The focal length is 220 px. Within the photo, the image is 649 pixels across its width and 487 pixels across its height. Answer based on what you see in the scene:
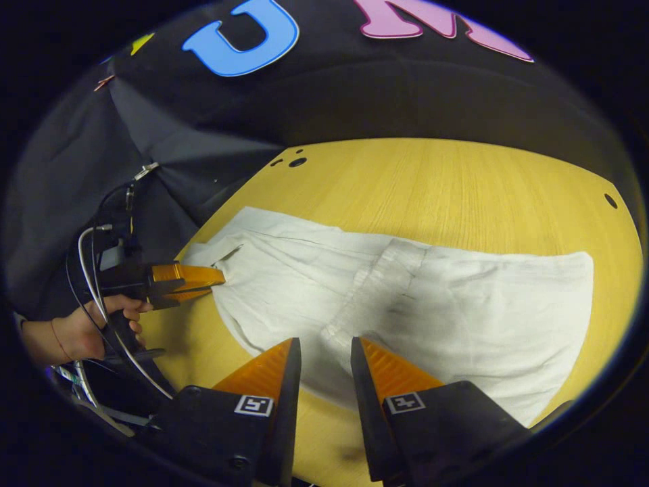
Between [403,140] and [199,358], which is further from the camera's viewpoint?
[403,140]

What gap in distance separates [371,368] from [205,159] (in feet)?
2.945

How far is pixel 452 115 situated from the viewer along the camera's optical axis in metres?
0.358

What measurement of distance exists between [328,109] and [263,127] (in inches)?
8.78

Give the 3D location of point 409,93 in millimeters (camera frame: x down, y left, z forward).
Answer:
(-393, -195, 354)

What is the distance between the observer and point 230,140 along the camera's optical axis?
63.7cm

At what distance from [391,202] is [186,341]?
454 mm

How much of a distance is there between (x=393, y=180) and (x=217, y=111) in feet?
1.949

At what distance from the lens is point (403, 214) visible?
0.322 m

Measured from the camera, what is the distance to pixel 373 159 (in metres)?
0.476

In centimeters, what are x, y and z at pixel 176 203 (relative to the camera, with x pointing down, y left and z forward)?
(-21.1, 67.4, 81.1)

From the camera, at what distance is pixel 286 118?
53.9cm

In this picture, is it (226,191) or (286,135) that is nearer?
(286,135)

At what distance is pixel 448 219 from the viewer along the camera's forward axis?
0.918ft

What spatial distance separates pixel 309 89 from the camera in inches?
16.69

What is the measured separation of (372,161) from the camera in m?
0.469

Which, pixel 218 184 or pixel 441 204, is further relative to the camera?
pixel 218 184
